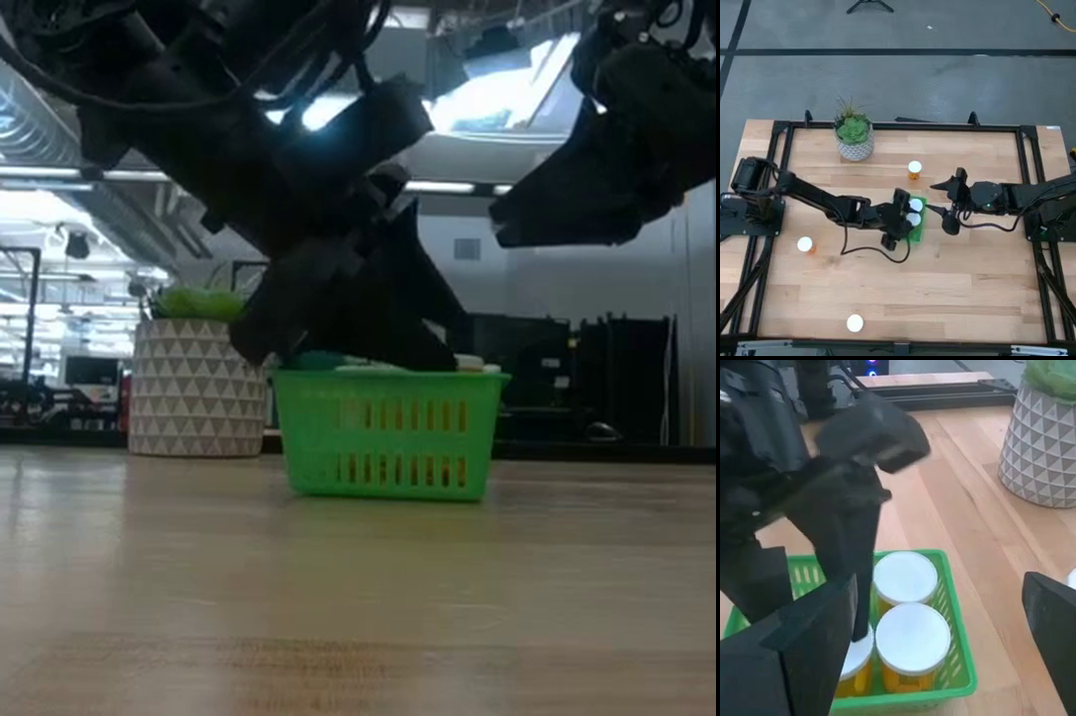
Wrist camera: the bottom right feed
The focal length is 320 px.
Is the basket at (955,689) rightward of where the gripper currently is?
Yes.
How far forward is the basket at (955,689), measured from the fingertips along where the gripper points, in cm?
4.4 cm.
